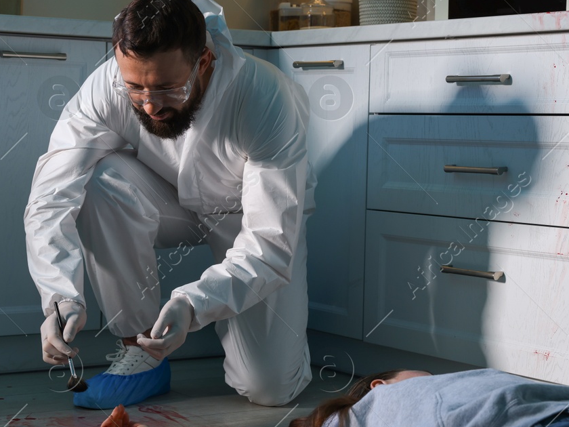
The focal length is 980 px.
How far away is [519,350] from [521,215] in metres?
0.29

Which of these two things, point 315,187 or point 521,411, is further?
point 315,187

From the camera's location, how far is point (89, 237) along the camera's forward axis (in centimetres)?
210

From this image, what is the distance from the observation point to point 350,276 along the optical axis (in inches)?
97.8

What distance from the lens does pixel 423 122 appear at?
7.58ft

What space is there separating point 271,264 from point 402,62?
28.4 inches

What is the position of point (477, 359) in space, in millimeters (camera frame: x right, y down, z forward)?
(426, 324, 2211)

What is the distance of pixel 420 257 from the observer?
7.63 feet

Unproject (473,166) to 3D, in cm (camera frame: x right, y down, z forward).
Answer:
(42, -10, 221)

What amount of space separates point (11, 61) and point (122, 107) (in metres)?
0.40

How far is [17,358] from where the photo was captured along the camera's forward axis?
2.40m

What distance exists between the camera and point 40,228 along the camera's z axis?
6.21 ft

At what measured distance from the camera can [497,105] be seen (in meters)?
2.16

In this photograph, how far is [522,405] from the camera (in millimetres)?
1361

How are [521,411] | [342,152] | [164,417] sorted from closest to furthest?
[521,411] < [164,417] < [342,152]

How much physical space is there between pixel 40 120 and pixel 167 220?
43 cm

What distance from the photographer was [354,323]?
2.48 meters

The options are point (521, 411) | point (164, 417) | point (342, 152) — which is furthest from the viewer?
point (342, 152)

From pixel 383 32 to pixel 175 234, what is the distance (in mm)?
694

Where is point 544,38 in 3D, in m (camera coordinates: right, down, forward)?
(0.54, -0.36, 2.09)

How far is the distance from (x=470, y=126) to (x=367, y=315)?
1.77ft

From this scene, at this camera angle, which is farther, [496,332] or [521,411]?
[496,332]

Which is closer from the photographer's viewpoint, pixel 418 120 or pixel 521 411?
pixel 521 411
